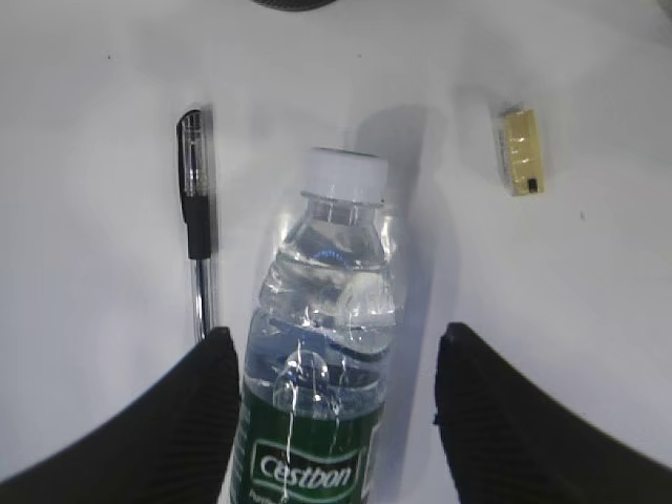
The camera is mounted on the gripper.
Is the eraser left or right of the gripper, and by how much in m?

right 0.073 m

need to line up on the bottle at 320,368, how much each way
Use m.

left 0.004 m / down 0.053 m

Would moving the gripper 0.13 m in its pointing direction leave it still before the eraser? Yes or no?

no

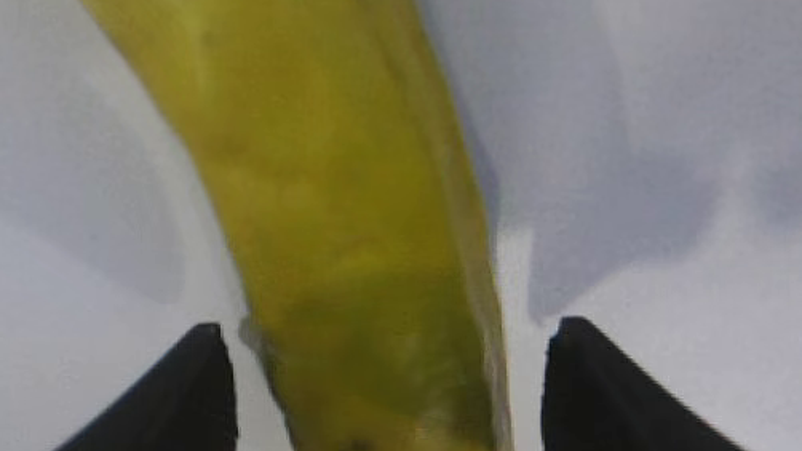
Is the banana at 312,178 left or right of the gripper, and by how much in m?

left 0.009 m

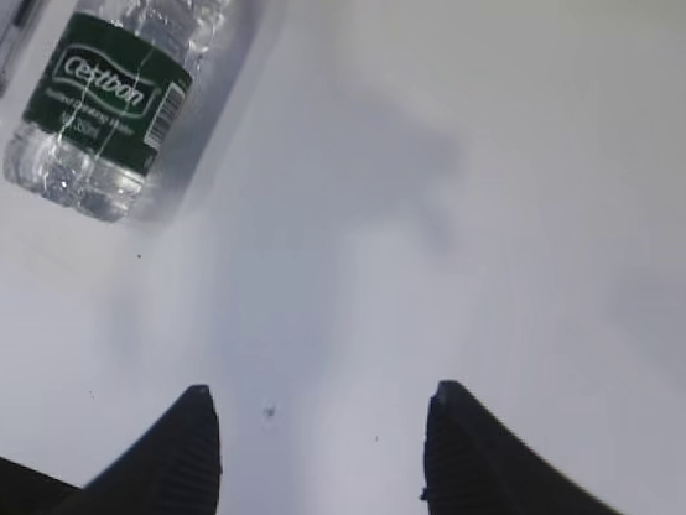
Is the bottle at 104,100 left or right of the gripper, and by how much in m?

left 0.089 m

